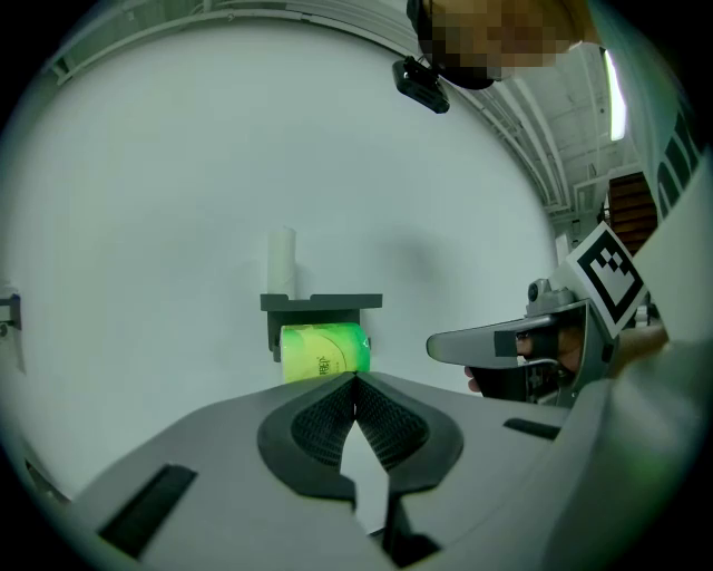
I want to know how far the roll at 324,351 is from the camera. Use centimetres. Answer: Roughly 18.9 cm.
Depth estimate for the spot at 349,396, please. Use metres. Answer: Roughly 0.093 m.
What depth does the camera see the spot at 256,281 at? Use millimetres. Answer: Roughly 261 mm.
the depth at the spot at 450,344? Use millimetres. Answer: Roughly 96 mm.
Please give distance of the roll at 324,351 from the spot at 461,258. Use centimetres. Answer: Roughly 48.7 cm.
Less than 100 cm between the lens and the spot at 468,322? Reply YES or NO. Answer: YES.
